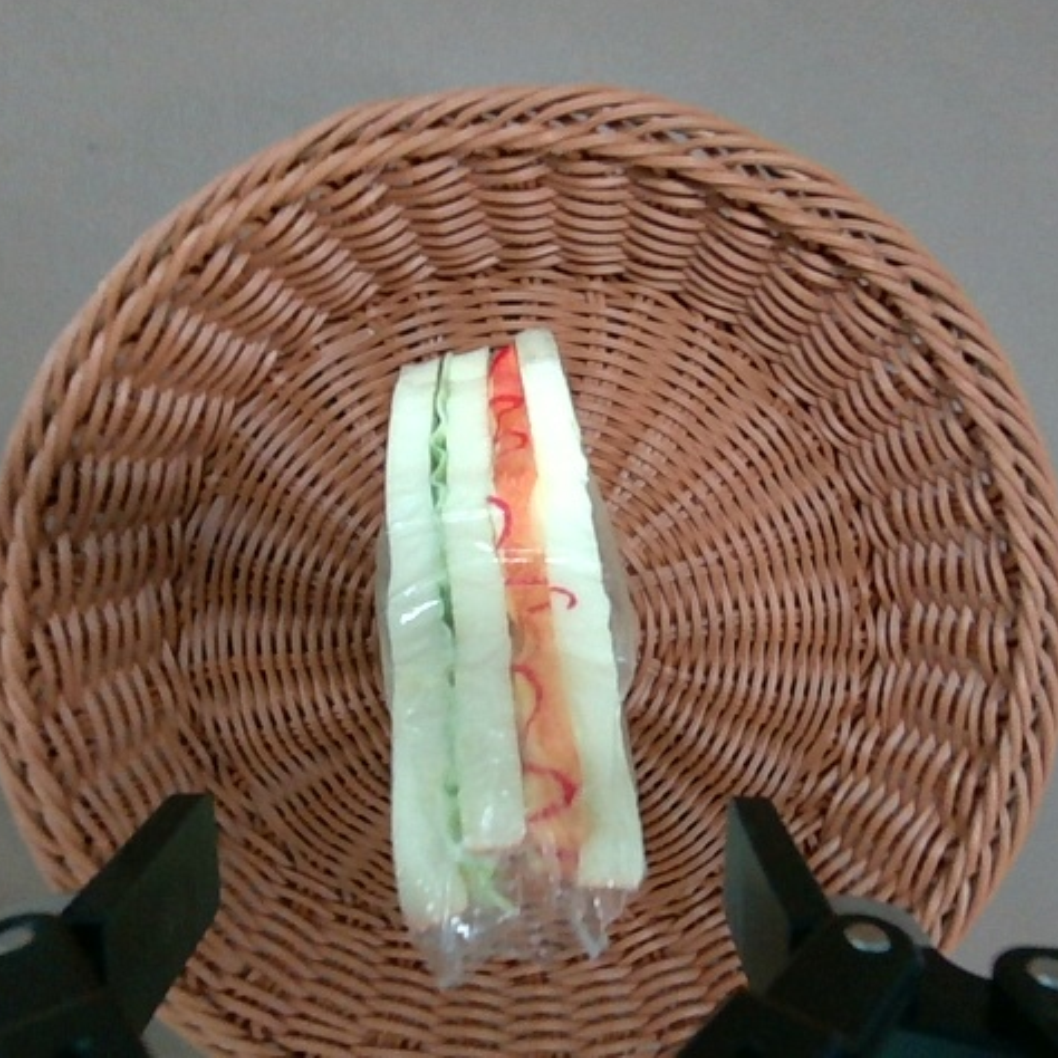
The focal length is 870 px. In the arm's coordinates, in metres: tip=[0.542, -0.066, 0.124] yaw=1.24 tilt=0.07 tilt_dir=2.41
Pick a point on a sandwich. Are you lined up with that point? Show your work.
Sandwich: at (503, 657)
Going straight down, the gripper lands at: (477, 809)
Error right in the picture ≈ 0.006 m
Error up in the picture ≈ 0.025 m
Picture right, in the arm's axes = (cos(yaw), sin(yaw)) = (cos(1.24), sin(1.24)) = (0.325, 0.946)
Picture up, in the arm's axes = (-sin(yaw), cos(yaw)) = (-0.946, 0.325)
Move = error right * picture right + error up * picture up = 0.006 * (0.325, 0.946) + 0.025 * (-0.946, 0.325) = (-0.022, 0.014) m
Target = tip + move = (0.542, -0.066) + (-0.022, 0.014) = (0.520, -0.052) m
Length of the move = sqrt((-0.022)^2 + 0.014^2) = 0.026 m
Lined up (within 0.02 m)? 0.026 >= 0.02, so no
